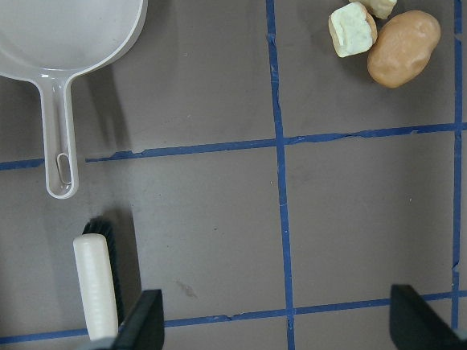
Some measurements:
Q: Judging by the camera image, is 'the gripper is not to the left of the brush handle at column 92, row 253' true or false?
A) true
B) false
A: A)
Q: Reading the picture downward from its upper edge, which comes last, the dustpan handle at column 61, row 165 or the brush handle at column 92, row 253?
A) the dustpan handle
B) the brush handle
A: B)
